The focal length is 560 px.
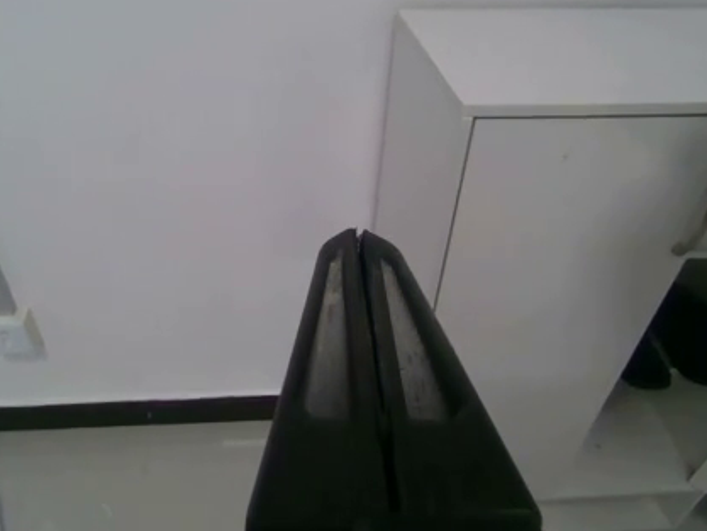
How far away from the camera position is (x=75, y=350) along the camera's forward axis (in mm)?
959

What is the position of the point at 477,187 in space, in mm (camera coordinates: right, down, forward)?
(104, -66, 483)

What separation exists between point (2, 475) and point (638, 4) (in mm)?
1293

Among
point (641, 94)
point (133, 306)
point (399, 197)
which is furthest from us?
point (133, 306)

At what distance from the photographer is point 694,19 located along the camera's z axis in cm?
68.4

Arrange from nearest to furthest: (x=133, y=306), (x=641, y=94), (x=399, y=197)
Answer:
(x=641, y=94), (x=399, y=197), (x=133, y=306)

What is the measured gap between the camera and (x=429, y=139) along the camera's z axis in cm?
54.6

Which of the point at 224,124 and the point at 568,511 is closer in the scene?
the point at 224,124

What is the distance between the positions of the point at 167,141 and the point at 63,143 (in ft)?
0.447

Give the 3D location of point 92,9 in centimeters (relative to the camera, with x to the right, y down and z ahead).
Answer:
(-30.3, -29.7, 62.8)

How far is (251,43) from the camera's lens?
0.680 meters

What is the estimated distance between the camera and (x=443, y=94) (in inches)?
19.36

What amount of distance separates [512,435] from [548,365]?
0.148 m

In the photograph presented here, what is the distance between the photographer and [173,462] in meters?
1.059

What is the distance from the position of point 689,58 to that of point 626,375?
45.3cm

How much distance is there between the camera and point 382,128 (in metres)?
0.770

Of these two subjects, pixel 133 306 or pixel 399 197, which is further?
pixel 133 306

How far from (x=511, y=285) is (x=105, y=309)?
668mm

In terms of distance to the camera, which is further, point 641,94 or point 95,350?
point 95,350

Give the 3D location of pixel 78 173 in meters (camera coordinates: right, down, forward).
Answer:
(-0.381, -0.127, 0.748)

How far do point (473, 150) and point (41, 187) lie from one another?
1.998ft

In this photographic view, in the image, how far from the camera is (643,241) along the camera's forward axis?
56.5cm

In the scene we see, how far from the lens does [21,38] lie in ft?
2.083
